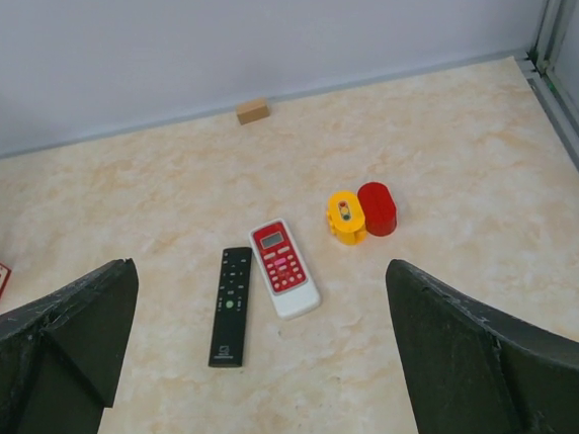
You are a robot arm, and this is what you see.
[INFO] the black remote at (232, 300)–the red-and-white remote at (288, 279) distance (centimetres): 7
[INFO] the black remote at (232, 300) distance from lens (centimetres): 53
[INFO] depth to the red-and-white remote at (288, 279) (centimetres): 52
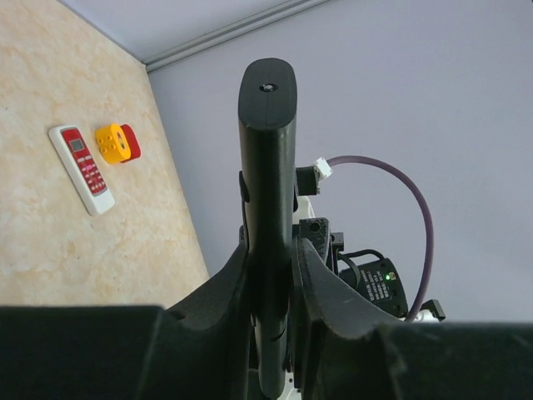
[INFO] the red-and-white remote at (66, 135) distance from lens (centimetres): 50
